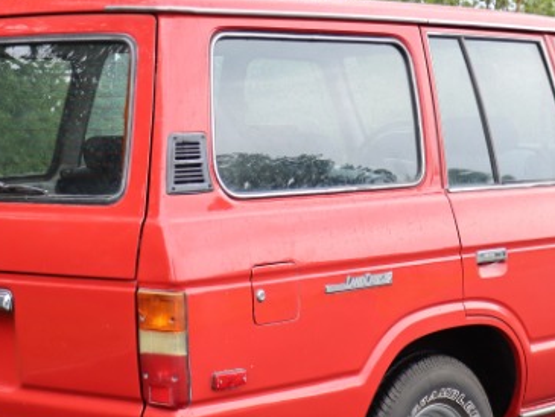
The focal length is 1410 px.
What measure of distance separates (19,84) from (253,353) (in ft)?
4.27

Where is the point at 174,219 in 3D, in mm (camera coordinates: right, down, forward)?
(-299, 33, 4077)

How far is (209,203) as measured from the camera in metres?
4.19

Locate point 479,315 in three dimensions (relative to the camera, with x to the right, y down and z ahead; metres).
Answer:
(0.71, 0.37, 4.95)

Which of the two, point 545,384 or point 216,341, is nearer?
point 216,341

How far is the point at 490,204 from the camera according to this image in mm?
5125

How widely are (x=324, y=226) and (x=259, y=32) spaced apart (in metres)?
0.65

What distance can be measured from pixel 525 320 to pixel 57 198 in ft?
6.08

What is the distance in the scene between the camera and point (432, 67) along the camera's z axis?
513cm

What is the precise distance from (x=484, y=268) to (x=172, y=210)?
54.2 inches

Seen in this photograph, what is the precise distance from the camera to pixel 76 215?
4.22 m

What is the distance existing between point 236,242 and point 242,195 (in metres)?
0.18

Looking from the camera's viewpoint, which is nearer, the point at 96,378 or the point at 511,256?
the point at 96,378

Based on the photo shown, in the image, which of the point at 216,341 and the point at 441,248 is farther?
the point at 441,248

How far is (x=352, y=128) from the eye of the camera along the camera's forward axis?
478cm

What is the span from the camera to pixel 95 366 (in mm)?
4133

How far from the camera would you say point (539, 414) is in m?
5.43

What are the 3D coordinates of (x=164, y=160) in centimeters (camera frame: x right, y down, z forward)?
(-33, -14, 415)

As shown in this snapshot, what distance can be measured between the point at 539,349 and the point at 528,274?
0.29 m

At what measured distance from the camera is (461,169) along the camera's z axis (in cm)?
512

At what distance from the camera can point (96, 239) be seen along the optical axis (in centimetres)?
413
